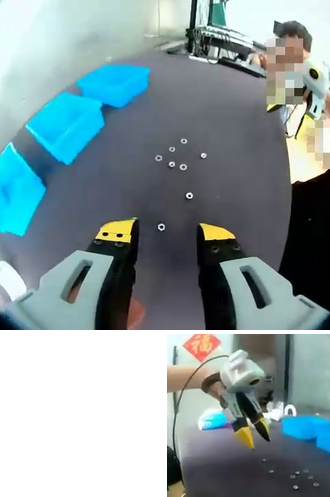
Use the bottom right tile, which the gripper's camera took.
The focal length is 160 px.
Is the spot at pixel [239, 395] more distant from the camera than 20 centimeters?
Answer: yes
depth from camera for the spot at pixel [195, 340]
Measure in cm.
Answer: about 161.2 centimeters
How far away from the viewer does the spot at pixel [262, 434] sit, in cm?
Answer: about 35.6 centimeters
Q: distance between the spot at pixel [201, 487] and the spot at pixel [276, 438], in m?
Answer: about 0.313 meters
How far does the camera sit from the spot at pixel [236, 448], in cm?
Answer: about 42.3 centimeters
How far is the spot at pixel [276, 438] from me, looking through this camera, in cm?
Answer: about 50.2 centimeters
